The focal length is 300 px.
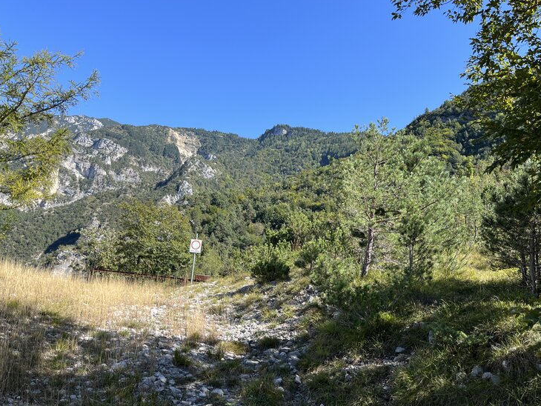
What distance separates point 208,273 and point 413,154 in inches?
1378

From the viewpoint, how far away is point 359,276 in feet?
28.7

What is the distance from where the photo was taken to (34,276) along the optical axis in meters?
9.14

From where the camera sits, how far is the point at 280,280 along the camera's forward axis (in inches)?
478

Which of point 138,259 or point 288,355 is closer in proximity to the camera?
point 288,355

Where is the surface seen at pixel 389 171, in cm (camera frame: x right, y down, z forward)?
(388, -103, 956)

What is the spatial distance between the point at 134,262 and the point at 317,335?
19269 millimetres

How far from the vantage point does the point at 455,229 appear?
867 centimetres

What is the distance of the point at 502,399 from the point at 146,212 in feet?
76.4

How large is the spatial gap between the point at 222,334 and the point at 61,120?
7304 millimetres

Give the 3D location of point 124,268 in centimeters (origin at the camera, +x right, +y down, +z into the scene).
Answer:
(-1069, 482, 2248)

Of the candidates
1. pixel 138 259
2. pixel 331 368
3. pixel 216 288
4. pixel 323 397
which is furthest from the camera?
pixel 138 259

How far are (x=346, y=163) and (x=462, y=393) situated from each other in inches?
293

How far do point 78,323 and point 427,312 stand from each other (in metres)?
6.91

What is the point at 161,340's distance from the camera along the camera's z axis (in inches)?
237

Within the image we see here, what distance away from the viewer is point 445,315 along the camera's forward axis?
16.3ft

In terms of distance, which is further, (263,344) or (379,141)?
(379,141)

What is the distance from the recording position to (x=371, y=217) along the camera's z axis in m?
9.46

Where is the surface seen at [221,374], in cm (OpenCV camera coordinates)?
(-75, 267, 476)

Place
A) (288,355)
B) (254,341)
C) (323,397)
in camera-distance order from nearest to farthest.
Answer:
(323,397)
(288,355)
(254,341)

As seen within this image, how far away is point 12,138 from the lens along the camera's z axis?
7.89 metres

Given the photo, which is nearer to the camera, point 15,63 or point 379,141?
point 15,63

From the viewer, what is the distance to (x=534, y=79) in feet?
11.8
